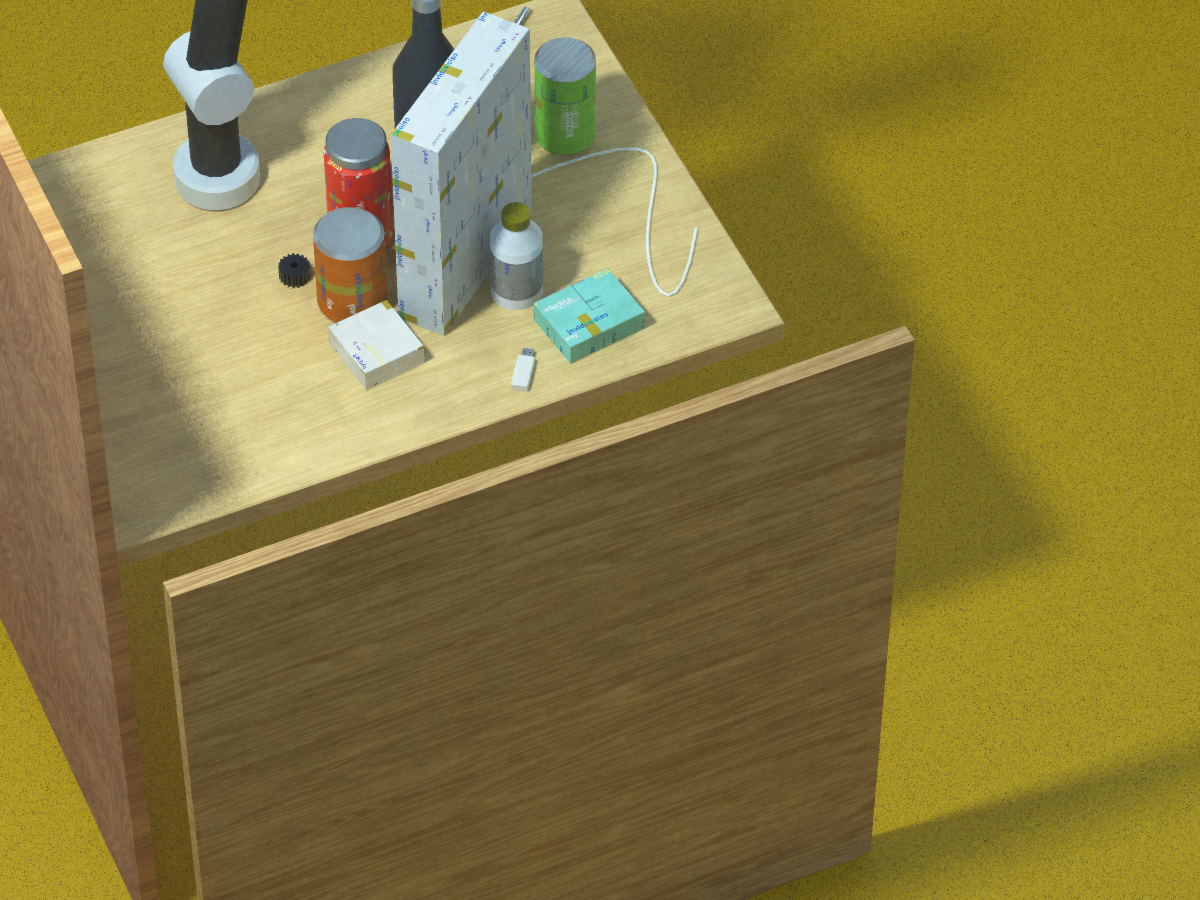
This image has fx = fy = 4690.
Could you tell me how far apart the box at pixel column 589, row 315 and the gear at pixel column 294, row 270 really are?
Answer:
approx. 0.32 meters
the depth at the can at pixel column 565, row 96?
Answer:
approx. 5.01 meters
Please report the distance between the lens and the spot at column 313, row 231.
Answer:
approx. 4.87 meters
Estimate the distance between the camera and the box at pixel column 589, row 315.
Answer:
approx. 4.90 meters
